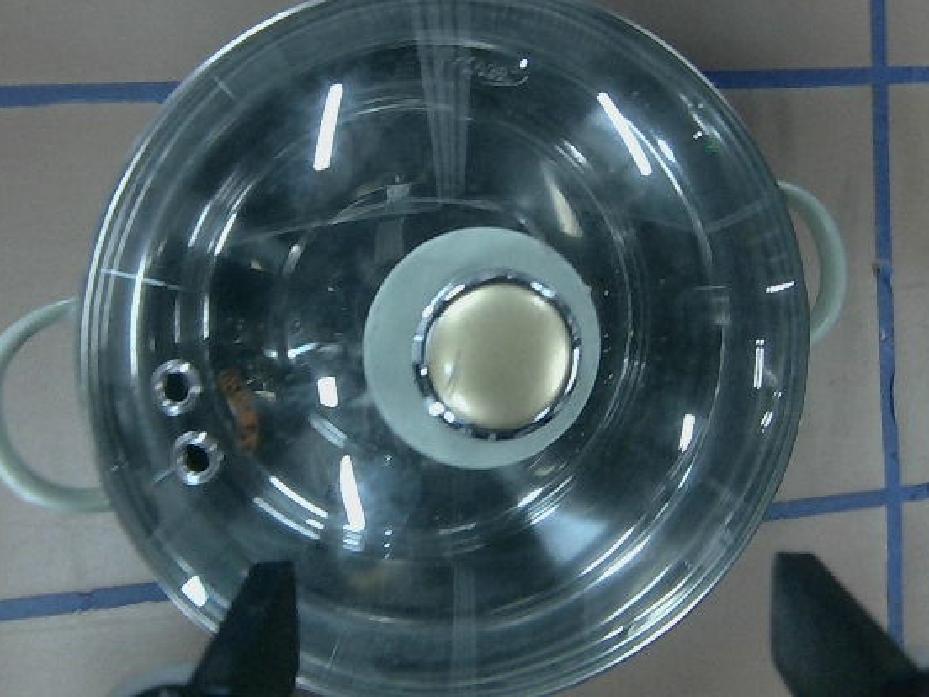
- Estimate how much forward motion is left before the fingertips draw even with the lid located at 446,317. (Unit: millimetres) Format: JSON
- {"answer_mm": 43}
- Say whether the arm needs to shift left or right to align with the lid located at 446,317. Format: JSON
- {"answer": "left"}
